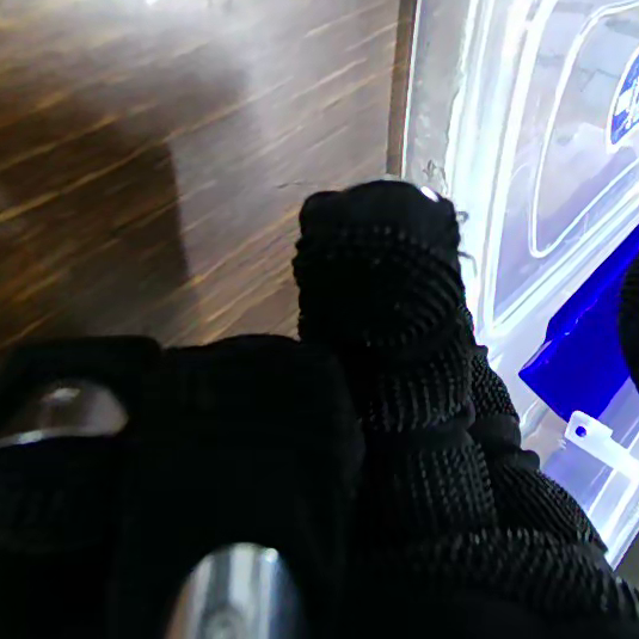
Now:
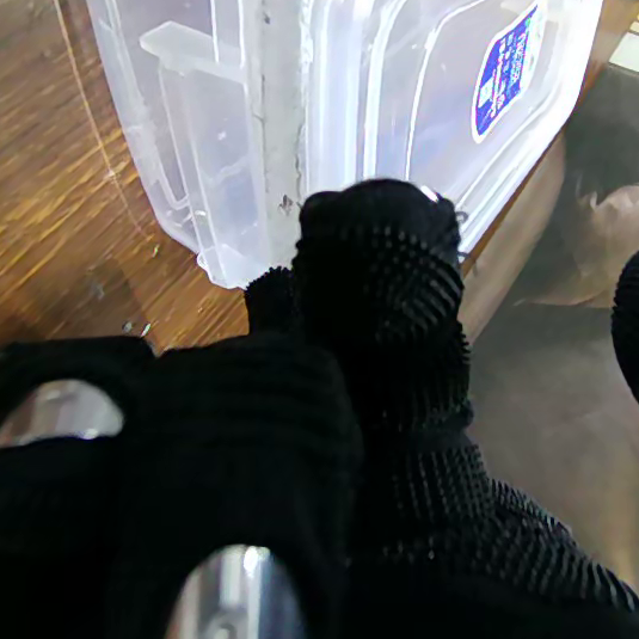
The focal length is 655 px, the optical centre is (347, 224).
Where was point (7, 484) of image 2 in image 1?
on the gripper
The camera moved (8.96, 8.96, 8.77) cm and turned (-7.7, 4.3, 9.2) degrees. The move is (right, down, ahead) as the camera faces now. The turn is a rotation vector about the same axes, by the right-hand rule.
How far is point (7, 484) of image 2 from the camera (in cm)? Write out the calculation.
In image 1: it moves with the camera, so can't triangulate
Estimated depth ≈ 5.4 cm
